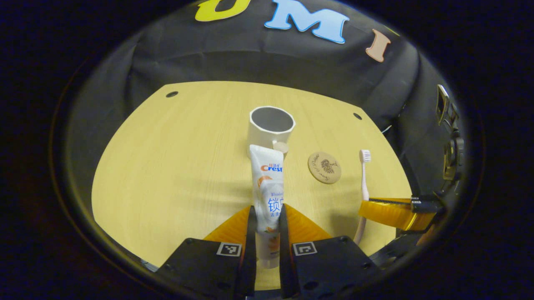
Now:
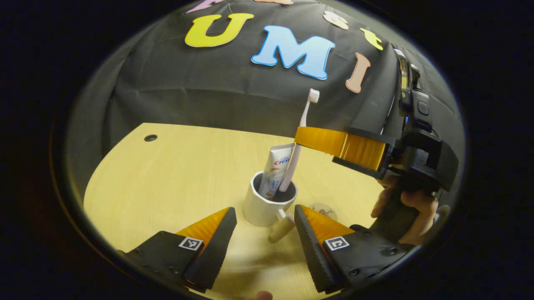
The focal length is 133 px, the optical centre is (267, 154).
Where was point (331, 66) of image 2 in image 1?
[348, 34]
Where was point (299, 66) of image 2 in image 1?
[314, 31]
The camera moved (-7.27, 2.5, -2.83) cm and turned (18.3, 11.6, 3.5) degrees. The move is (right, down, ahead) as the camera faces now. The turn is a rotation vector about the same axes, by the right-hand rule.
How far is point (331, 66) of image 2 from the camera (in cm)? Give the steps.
In image 1: (348, 34)
Lens distortion: too large to triangulate
Depth: about 49.3 cm
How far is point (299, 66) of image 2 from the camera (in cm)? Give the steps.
In image 1: (314, 31)
Lens distortion: too large to triangulate
Depth: about 49.3 cm
